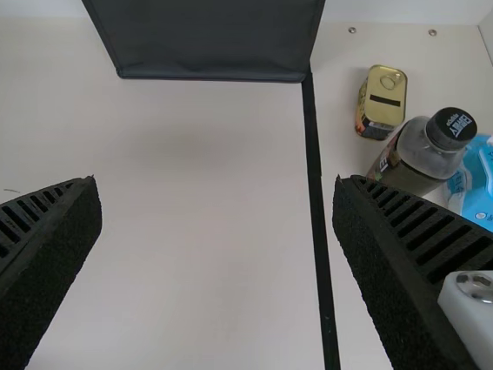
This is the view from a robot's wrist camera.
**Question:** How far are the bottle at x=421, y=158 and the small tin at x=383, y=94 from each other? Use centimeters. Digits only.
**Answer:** 16.1

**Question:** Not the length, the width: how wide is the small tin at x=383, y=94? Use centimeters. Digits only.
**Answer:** 6.1

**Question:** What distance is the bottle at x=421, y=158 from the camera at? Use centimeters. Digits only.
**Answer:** 34.2

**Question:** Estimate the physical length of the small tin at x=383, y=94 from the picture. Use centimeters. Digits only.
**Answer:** 10.7

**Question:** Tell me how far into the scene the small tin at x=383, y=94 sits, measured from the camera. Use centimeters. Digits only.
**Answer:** 47.4

